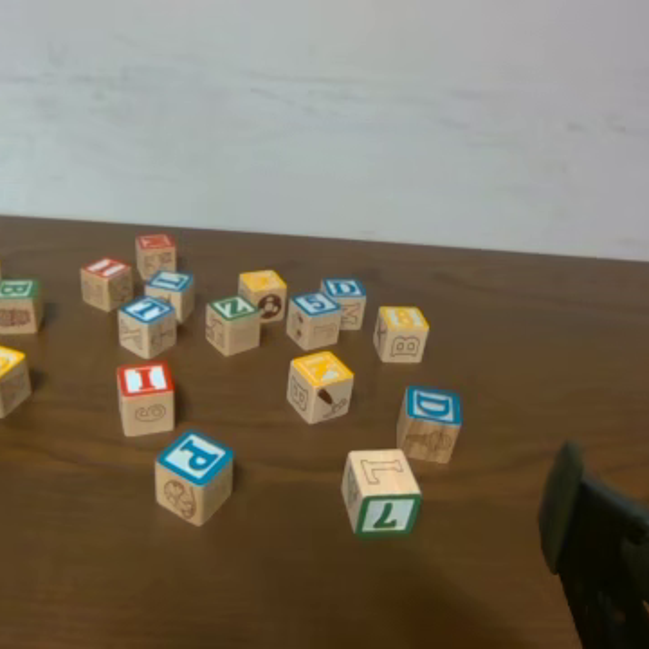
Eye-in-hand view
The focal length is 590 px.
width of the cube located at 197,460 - 4.0 cm.
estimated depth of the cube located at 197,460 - 29.3 cm.
